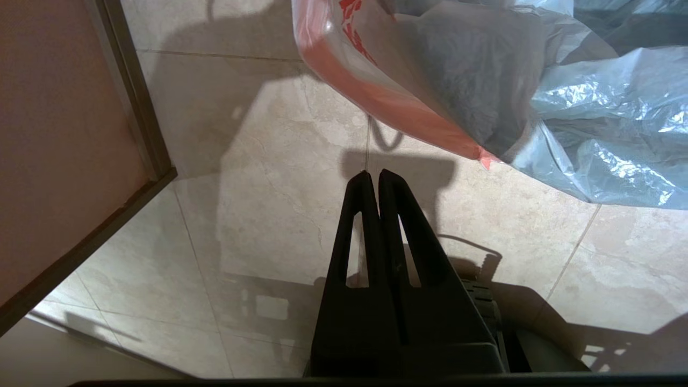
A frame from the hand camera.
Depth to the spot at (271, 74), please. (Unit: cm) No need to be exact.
Maybe 43 centimetres.

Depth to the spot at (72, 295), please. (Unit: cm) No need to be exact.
Maybe 83 centimetres.

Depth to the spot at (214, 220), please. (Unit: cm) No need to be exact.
Maybe 60 centimetres.

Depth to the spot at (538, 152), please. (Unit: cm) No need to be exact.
Maybe 14 centimetres.

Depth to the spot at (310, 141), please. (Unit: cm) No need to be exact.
Maybe 47 centimetres.

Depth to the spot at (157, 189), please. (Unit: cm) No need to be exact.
Maybe 52 centimetres.

